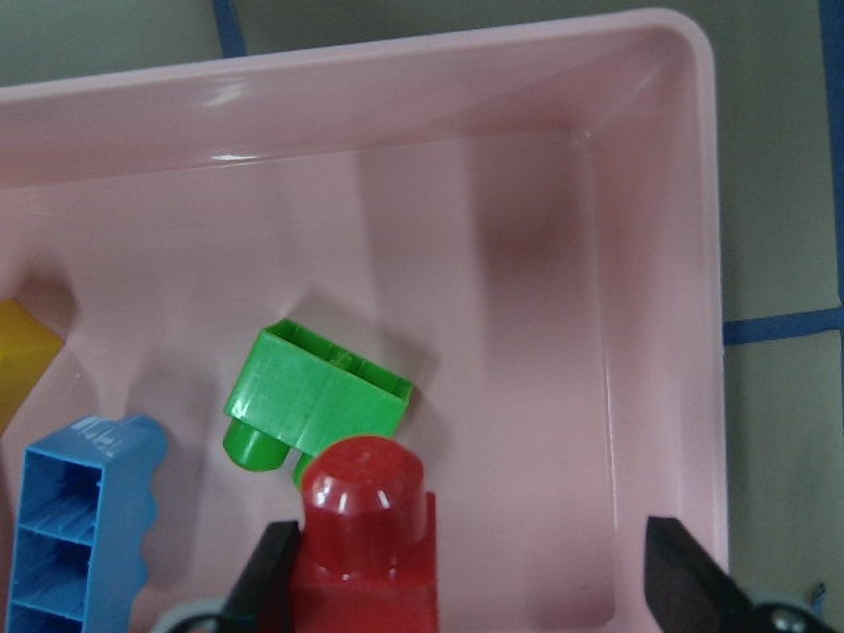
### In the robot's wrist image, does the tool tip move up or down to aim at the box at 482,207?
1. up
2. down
1

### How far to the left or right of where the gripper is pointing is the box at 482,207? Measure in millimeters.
Right by 11 mm

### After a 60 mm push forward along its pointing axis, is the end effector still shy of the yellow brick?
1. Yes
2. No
1

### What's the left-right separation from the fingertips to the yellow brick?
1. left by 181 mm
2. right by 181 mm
1

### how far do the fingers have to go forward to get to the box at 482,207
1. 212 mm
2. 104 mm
2

